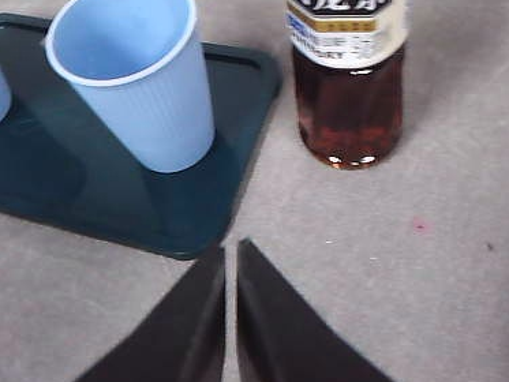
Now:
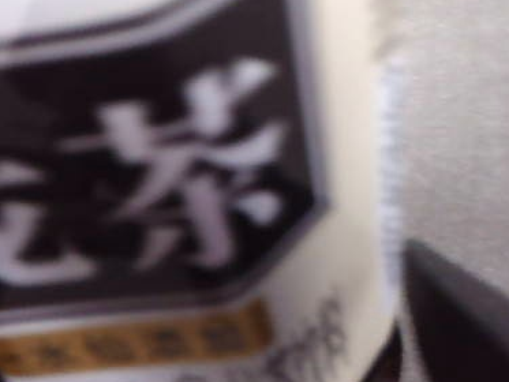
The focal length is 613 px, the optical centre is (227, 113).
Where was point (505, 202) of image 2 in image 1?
[475, 31]
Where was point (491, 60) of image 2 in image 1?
out of view
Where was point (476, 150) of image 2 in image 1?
[468, 5]
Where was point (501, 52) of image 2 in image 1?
out of view
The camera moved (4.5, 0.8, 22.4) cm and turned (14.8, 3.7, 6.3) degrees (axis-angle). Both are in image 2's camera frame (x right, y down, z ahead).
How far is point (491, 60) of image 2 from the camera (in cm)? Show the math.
Match in image 1: out of view, so can't triangulate
Depth ≈ 26.6 cm
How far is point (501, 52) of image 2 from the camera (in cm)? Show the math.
Match in image 1: out of view, so can't triangulate
Depth ≈ 26.9 cm
